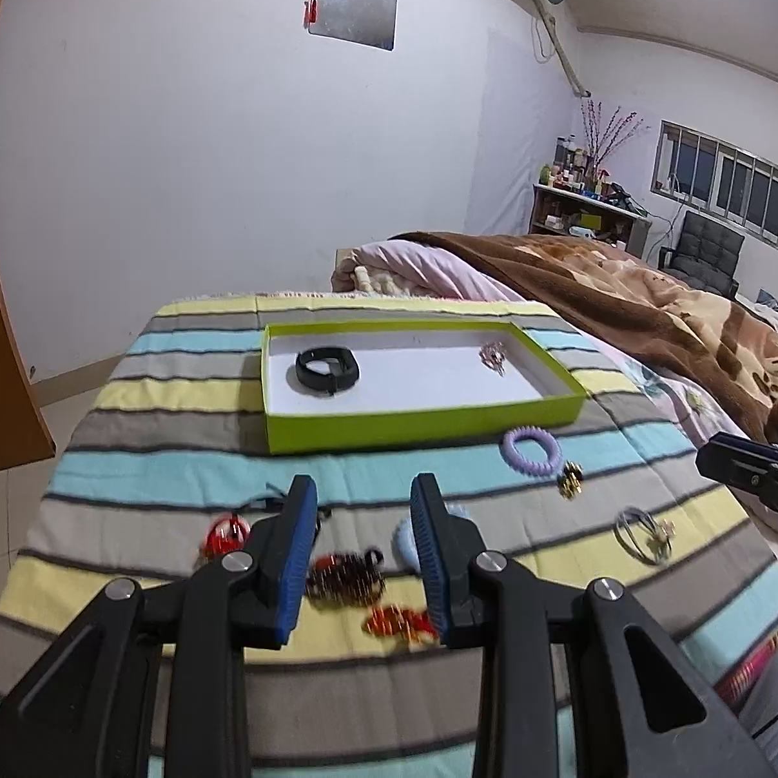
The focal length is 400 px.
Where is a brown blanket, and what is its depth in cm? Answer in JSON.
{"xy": [552, 278], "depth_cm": 74.6}
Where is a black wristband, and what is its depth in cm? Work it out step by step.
Location: (336, 380)
Edges: (296, 370), (358, 370)
Apparent size = 358 - 296 = 62 px
Physical size ≈ 5.4 cm
Distance = focal length · physical size / apparent size = 400 · 5.4 / 62 = 34.8 cm
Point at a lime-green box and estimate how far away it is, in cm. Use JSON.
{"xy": [394, 427], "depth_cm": 28.2}
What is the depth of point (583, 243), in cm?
127.6
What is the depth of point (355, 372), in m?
0.347
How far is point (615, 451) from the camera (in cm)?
29.9
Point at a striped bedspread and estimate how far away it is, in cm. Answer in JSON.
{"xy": [168, 450], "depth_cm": 26.2}
